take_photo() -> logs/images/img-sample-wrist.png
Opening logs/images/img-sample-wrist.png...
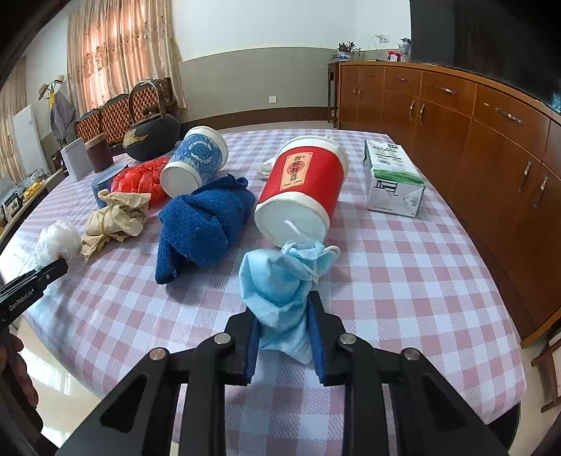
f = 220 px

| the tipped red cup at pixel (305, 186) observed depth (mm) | 135 |
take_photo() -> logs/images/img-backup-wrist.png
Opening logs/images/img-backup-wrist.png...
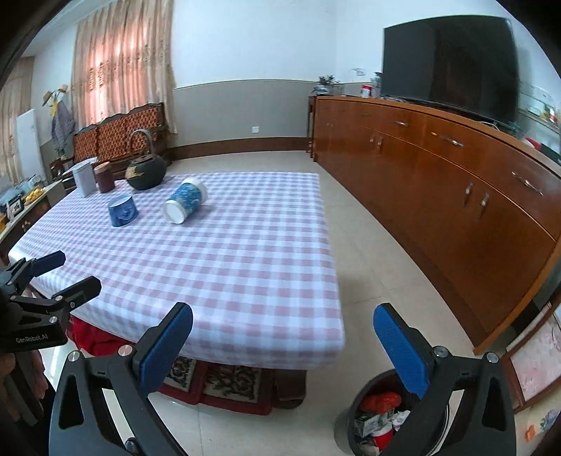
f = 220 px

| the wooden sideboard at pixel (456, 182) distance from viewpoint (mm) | 630 |
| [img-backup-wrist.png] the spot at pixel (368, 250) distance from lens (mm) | 1044 |
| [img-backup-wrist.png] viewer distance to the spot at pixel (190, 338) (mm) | 219 |
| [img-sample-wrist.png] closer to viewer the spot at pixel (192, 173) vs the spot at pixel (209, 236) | spot at pixel (209, 236) |
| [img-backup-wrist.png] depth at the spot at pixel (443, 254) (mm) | 757 |
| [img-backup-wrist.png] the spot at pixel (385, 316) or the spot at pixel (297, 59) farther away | spot at pixel (297, 59) |
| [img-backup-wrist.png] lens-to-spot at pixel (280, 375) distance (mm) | 370 |
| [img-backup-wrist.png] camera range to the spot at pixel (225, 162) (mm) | 2241 |
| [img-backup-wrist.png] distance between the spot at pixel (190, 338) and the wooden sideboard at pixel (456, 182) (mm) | 973 |
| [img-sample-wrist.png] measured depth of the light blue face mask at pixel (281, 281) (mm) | 101 |
